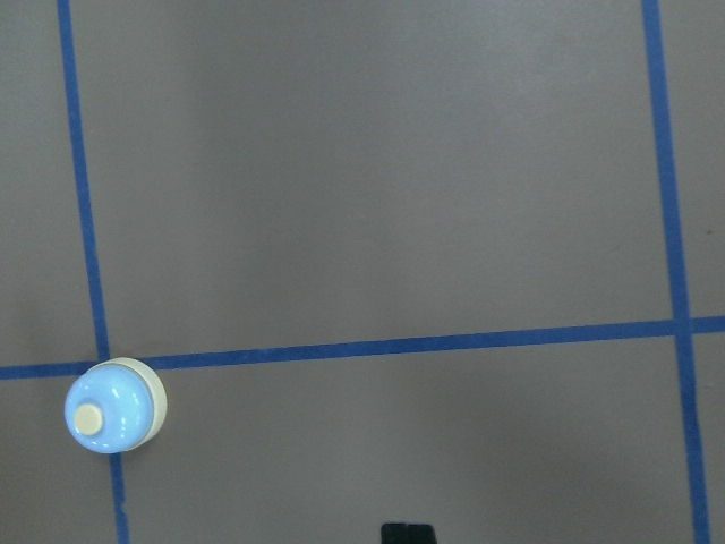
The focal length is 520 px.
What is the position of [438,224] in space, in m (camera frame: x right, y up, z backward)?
(0.051, 0.030, -0.347)

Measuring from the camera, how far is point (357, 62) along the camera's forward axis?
1.152 feet

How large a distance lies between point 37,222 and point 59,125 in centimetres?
7.4

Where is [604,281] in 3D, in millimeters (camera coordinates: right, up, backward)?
(154, -7, -332)

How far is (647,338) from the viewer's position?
0.33 meters

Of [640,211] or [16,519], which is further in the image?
[16,519]

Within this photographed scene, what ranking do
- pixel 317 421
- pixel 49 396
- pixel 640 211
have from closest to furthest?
pixel 640 211, pixel 317 421, pixel 49 396

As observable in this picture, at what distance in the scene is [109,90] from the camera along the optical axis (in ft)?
1.24

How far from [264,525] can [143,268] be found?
8.02 inches

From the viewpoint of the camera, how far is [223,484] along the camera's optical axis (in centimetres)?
37.5

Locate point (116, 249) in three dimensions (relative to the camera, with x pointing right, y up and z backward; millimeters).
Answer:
(-180, 15, -381)

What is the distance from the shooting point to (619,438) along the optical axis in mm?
334

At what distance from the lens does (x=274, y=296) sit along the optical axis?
36.5 cm

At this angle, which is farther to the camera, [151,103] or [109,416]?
[151,103]

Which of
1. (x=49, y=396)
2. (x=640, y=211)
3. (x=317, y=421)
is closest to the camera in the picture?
(x=640, y=211)

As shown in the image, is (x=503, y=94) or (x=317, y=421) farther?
(x=317, y=421)

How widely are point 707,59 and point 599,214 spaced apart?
0.11 m

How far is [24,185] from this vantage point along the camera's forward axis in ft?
1.28

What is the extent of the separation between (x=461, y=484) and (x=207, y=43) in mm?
350

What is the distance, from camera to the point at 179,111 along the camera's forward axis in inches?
14.60

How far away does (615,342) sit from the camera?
333mm

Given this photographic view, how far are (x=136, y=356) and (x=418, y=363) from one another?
0.673ft

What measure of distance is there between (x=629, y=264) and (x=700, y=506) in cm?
15.9
